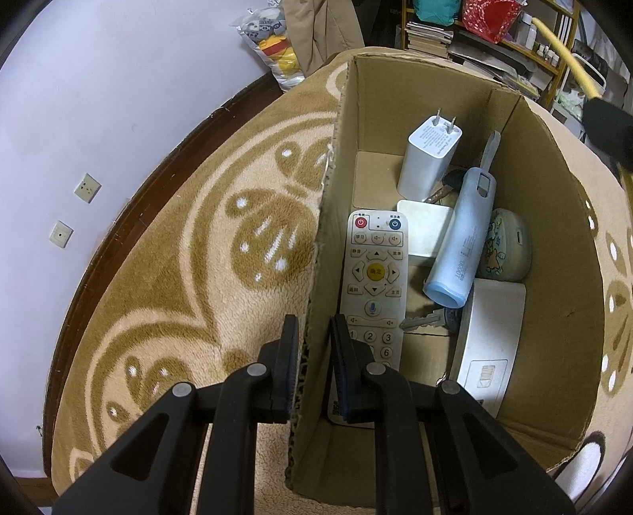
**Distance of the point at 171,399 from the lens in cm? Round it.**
6cm

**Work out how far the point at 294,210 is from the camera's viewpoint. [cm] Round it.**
22cm

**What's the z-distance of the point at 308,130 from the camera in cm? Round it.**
27cm

